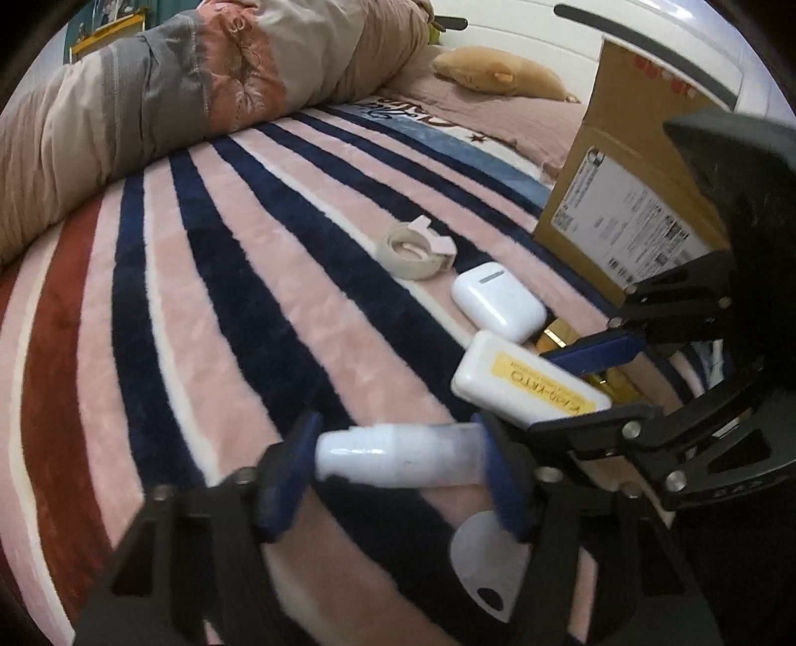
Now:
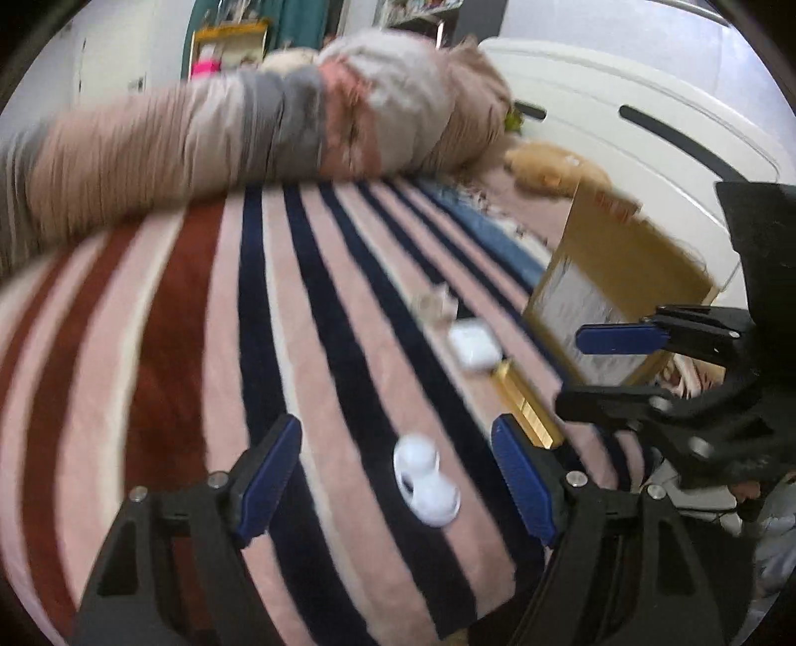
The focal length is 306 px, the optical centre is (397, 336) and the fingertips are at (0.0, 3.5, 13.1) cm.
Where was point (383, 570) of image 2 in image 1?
out of view
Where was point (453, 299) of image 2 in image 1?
[441, 231]
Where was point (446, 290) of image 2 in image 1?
[423, 221]
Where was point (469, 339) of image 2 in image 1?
[492, 290]
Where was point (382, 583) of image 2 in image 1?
out of view
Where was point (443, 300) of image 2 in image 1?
[426, 234]
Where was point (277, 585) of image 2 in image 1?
out of view
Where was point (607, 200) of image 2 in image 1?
[654, 65]
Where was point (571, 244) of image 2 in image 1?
[601, 133]
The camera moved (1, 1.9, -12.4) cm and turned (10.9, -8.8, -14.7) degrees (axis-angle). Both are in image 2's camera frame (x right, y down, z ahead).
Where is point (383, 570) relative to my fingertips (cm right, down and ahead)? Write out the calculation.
In image 1: out of view, so can't triangulate
Depth ≈ 14.1 cm
Right of the camera ≈ -0.8 cm
Down from the camera ≈ 13.8 cm
Offset = (right, down, depth) - fingertips = (-0.8, 13.8, 14.1) - (0.0, 3.5, 13.1) = (-0.8, 10.3, 1.0) cm
Between the fingers? no
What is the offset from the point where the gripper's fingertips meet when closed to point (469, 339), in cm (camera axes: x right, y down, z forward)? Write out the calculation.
In image 1: (492, 290)
Lens distortion: small
Corrected for the turn = (492, 290) rotated by (-10.9, 8.8, 14.7) degrees = (547, 380)
Shift in x = 547 - 469 = 78 px
Pixels from centre = 547 - 397 = 150 px
Depth = (focal length * move right - pixels from centre * move ahead) / shift = (306 * 1 - 150 * (-12.4)) / 78 = (306 - (-1860)) / 78 = 2166 / 78 = 27.8 cm
Right of the camera ≈ 6.7 cm
Down from the camera ≈ 0.3 cm
Offset = (right, down, depth) - fingertips = (6.7, 0.3, 27.8) - (0.0, 3.5, 13.1) = (6.7, -3.2, 14.7) cm
Between the fingers? no
